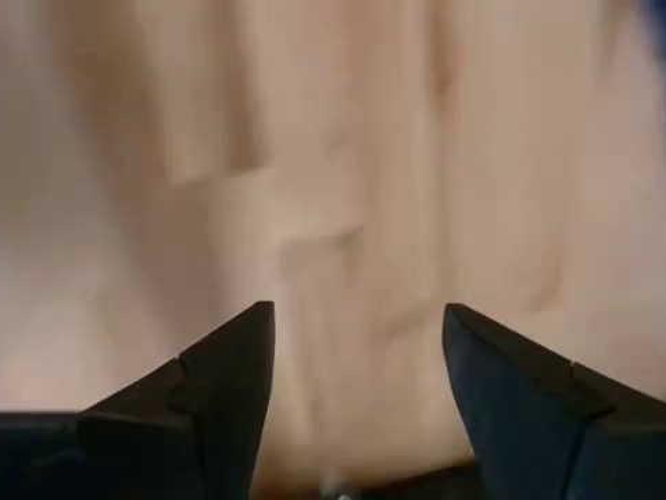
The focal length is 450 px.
Depth comparison between the spot at pixel [398, 340] and the spot at pixel [89, 103]: which is farther?
(A) the spot at pixel [89, 103]
(B) the spot at pixel [398, 340]
B
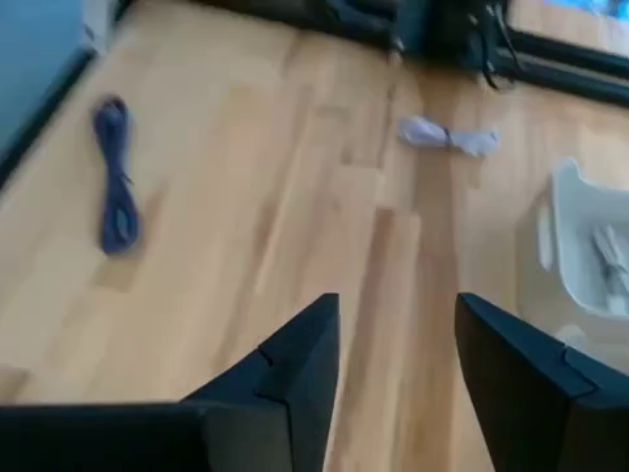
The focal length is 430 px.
Depth comparison between the spot at pixel [337, 146] and the spot at pixel [79, 412]: which is farther?
(A) the spot at pixel [79, 412]
(B) the spot at pixel [337, 146]
B
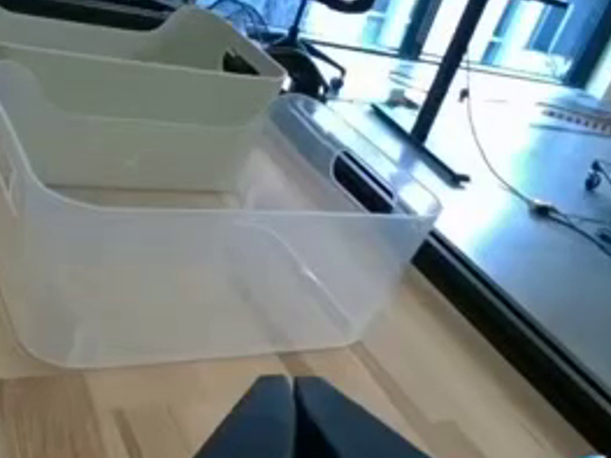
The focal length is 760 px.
Depth comparison between the spot at pixel [275, 424] and the spot at pixel [523, 52]: which is farther?
(A) the spot at pixel [275, 424]
(B) the spot at pixel [523, 52]
B
